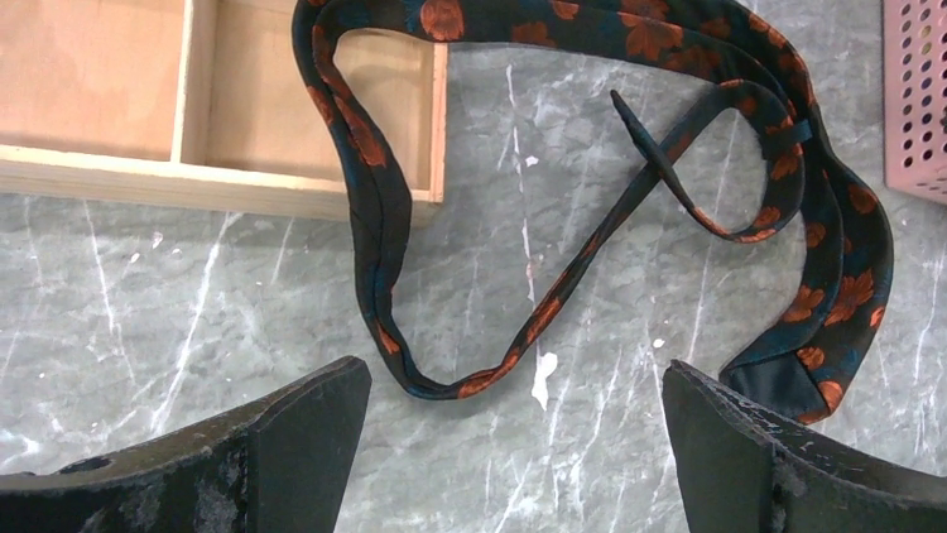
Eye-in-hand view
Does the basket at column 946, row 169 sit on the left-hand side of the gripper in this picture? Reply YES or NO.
NO
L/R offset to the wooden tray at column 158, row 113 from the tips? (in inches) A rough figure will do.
7 in left
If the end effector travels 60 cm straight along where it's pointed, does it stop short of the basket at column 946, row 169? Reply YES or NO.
NO
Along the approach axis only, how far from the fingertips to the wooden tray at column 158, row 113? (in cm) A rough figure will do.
16 cm
